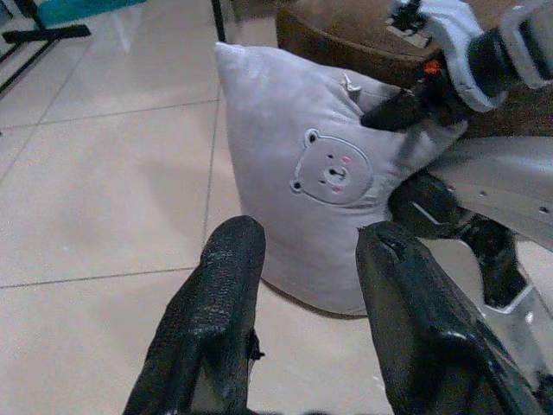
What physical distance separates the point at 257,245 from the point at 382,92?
33.3 centimetres

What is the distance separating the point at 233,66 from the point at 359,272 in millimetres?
360

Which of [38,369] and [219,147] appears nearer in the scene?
[38,369]

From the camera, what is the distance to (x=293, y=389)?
53.0 cm

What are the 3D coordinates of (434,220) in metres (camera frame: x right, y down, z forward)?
(0.161, 0.014, 0.371)

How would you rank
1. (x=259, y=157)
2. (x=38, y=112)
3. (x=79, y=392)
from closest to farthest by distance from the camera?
1. (x=259, y=157)
2. (x=79, y=392)
3. (x=38, y=112)

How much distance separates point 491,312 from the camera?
421 millimetres

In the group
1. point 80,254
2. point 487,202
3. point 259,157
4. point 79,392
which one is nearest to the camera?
point 487,202

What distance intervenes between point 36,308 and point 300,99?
2.110 ft

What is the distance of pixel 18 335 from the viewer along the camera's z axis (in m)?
0.637

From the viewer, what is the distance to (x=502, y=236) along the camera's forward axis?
374mm

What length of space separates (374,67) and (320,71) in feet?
0.323

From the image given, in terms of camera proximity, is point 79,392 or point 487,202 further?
point 79,392

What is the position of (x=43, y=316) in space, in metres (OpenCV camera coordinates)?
(-0.444, 0.205, 0.655)

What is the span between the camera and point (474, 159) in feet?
1.068

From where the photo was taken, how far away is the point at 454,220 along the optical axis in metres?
0.366

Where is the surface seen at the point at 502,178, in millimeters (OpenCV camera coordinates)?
(188, -24, 299)

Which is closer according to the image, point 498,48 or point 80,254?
point 498,48

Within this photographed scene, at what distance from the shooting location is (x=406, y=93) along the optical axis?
0.306m

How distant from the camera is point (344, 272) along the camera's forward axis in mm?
479

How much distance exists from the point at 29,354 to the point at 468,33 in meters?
0.779

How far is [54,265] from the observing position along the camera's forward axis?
723mm
